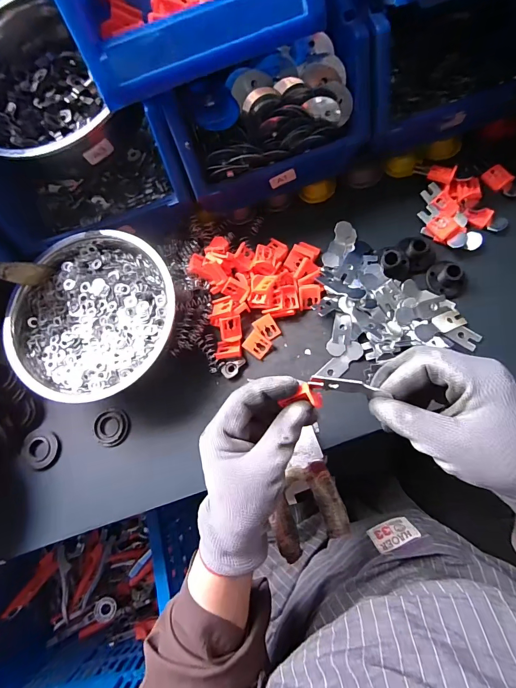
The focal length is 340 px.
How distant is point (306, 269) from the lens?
1.357ft

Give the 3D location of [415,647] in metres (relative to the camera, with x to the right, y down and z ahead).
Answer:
(0.106, 0.206, 0.233)

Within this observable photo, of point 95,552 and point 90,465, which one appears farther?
point 95,552

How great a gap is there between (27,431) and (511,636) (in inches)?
19.46

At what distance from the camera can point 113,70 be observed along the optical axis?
0.271 metres

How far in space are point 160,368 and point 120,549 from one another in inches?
28.04

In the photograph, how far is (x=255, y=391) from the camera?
251 mm

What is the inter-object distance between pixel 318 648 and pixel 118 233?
431 millimetres

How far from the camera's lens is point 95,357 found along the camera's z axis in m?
0.367

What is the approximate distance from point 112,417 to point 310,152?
383mm

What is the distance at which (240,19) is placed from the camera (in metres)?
0.279

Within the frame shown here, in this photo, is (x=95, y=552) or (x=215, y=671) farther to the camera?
(x=95, y=552)

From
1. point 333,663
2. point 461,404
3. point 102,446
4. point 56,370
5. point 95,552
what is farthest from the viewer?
point 95,552

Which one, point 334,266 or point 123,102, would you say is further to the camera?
point 334,266

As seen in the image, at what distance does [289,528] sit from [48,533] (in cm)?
28.3

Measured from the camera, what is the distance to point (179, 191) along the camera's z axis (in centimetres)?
37.5

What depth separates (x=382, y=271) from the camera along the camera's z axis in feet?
1.312

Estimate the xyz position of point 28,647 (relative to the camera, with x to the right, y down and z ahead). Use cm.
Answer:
(-50.6, 67.1, 76.1)

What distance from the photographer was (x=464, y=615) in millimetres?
249

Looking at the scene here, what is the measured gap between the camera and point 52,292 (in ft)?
1.290

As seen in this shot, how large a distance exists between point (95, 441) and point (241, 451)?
0.782 feet

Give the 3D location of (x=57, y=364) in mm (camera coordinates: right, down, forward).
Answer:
(-216, 22, 372)

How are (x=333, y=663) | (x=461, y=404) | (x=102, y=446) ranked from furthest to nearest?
(x=102, y=446)
(x=333, y=663)
(x=461, y=404)
